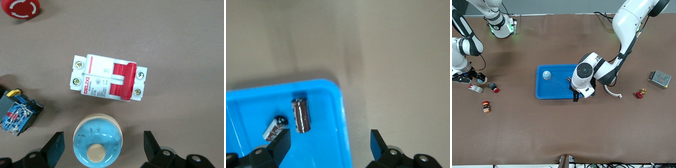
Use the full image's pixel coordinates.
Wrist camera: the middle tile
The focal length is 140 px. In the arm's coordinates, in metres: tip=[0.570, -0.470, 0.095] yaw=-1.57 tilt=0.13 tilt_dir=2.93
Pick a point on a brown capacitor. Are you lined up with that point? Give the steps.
Brown capacitor: at (301, 115)
Spot straight below the gripper: (334, 109)
Gap right in the picture ≈ -0.059 m
Gap up in the picture ≈ -0.006 m
Picture right, in the arm's axes = (cos(yaw), sin(yaw)) = (cos(-1.57), sin(-1.57)) = (0.001, -1.000)
Picture up, in the arm's axes = (-sin(yaw), cos(yaw)) = (1.000, 0.001)
Move = gap right * picture right + gap up * picture up = -0.059 * (0.001, -1.000) + (-0.006) * (1.000, 0.001) = (-0.006, 0.059) m
Target = tip + move = (0.570, -0.470) + (-0.006, 0.059) = (0.564, -0.411) m
Length of the move = sqrt((-0.006)^2 + 0.059^2) = 0.059 m
Lined up (within 0.02 m)? 0.059 >= 0.02, so no
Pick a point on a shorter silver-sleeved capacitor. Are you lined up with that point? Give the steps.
Shorter silver-sleeved capacitor: at (275, 128)
Spot straight below the gripper: (334, 109)
Gap right in the picture ≈ -0.117 m
Gap up in the picture ≈ -0.040 m
Picture right, in the arm's axes = (cos(yaw), sin(yaw)) = (cos(-1.57), sin(-1.57)) = (0.001, -1.000)
Picture up, in the arm's axes = (-sin(yaw), cos(yaw)) = (1.000, 0.001)
Move = gap right * picture right + gap up * picture up = -0.117 * (0.001, -1.000) + (-0.040) * (1.000, 0.001) = (-0.040, 0.117) m
Target = tip + move = (0.570, -0.470) + (-0.040, 0.117) = (0.530, -0.353) m
Length of the move = sqrt((-0.040)^2 + 0.117^2) = 0.124 m
Lined up (within 0.02 m)? 0.124 >= 0.02, so no
